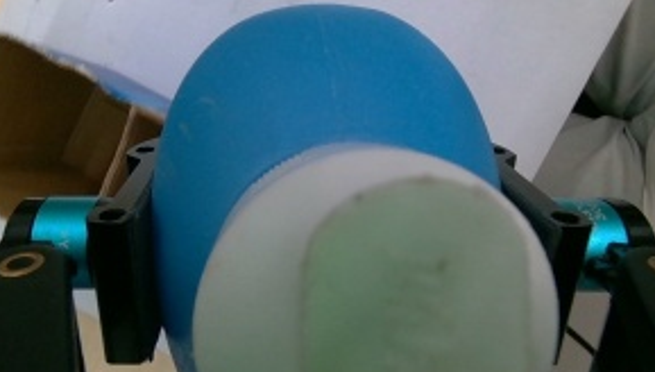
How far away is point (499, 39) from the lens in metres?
0.438

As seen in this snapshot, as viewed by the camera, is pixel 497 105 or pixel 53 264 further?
pixel 497 105

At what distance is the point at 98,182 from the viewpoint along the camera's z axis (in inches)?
16.72

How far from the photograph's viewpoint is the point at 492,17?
0.435 meters

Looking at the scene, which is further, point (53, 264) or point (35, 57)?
point (35, 57)

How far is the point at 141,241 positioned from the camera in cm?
8.1

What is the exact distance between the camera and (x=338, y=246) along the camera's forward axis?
55 mm

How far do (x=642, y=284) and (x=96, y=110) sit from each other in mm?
441

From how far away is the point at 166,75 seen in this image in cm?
42.5

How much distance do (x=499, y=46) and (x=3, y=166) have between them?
414 millimetres

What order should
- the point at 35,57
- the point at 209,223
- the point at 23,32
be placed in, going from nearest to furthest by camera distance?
1. the point at 209,223
2. the point at 35,57
3. the point at 23,32

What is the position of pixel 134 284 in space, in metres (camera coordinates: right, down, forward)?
(-0.032, 0.016, 0.079)

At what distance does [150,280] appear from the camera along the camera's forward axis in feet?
0.280

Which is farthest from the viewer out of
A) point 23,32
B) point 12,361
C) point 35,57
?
point 23,32

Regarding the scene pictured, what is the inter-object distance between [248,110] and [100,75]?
0.261 meters

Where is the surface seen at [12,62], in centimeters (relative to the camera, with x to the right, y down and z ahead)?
(-20.2, -7.9, 28.8)

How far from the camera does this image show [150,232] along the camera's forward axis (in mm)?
86

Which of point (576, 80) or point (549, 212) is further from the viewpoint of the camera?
point (576, 80)

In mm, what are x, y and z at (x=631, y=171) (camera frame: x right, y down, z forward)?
(325, -17, 569)

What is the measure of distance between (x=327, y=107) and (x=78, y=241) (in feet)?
0.156

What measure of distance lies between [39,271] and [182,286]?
22mm

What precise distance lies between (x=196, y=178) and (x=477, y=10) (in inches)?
16.26

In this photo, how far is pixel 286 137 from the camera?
0.076 metres
